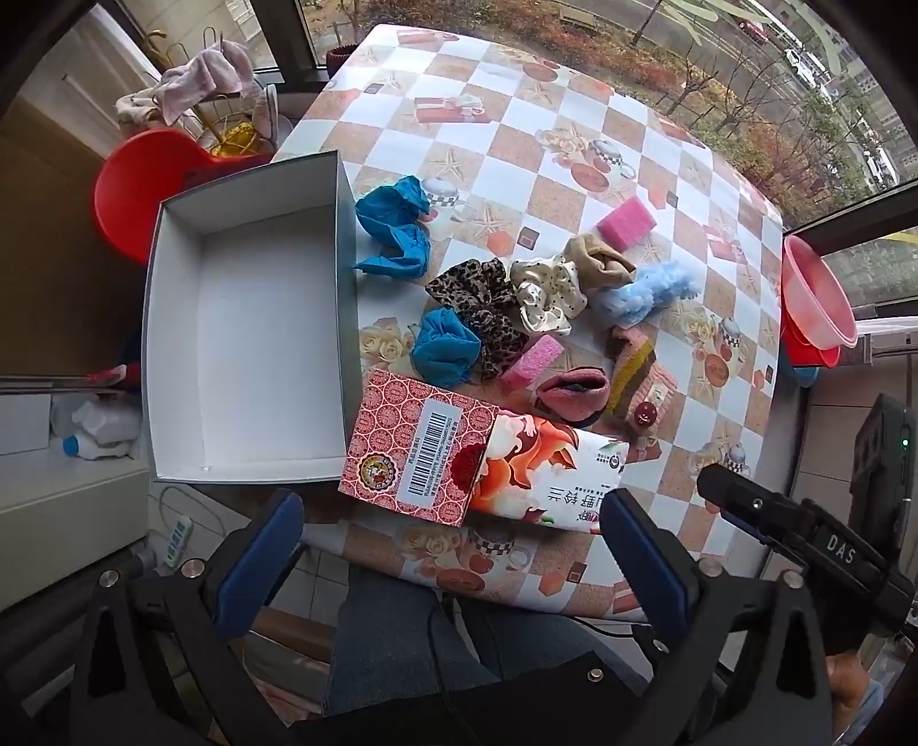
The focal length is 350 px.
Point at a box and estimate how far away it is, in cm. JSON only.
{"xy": [416, 451], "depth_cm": 19.8}
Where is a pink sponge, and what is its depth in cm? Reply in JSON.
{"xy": [629, 221], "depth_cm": 34.0}
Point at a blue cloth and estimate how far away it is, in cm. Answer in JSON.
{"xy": [387, 213], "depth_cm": 32.3}
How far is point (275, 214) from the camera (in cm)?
33.2
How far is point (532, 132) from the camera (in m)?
0.354
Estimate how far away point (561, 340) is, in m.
0.357
